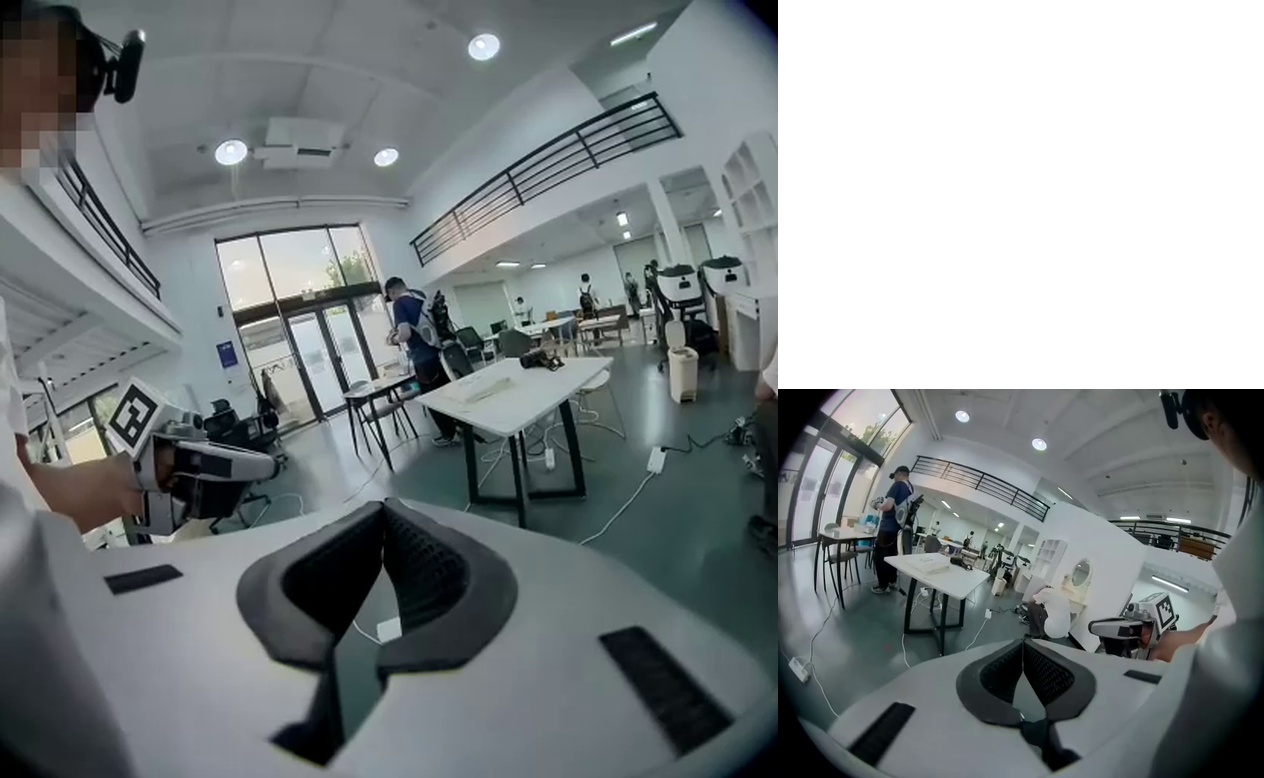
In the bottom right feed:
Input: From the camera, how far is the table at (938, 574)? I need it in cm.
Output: Maybe 70.7 centimeters.
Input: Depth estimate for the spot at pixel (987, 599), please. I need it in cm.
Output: Around 231.4 centimeters.
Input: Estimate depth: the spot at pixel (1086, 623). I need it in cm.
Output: Its depth is about 185.5 centimeters.
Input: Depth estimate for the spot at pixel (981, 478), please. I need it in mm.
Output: It's roughly 3425 millimeters from the lens.
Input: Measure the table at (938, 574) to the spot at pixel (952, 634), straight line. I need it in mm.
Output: It comes to 806 millimeters.
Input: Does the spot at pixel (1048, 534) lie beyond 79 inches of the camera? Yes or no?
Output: yes
